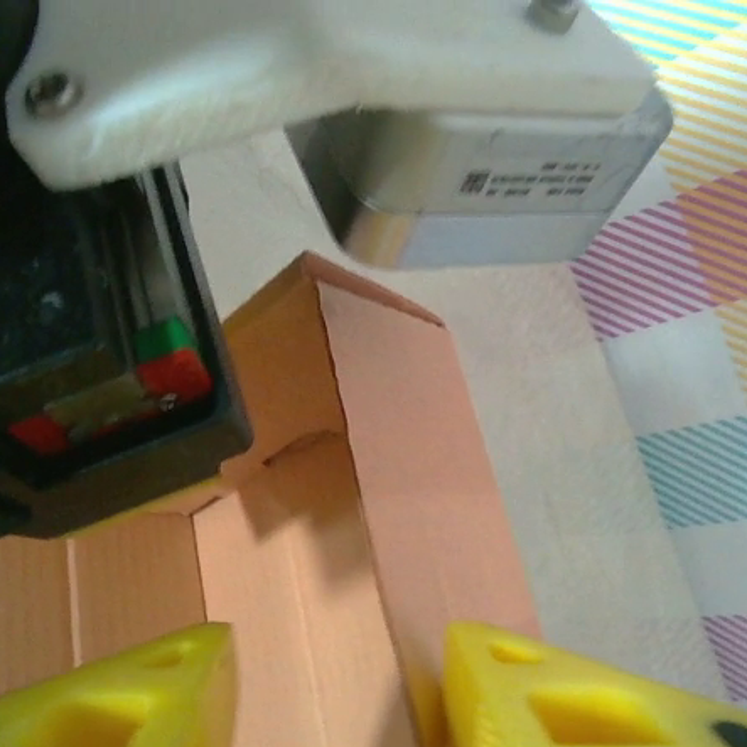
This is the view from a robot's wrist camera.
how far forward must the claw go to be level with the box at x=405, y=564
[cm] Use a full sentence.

The approach-axis offset between the TCP and the box at x=405, y=564 is 1.6 cm.

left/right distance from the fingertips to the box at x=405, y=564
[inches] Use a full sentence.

The lateral move that lines the hand up with the box at x=405, y=564 is 0.4 in to the right.

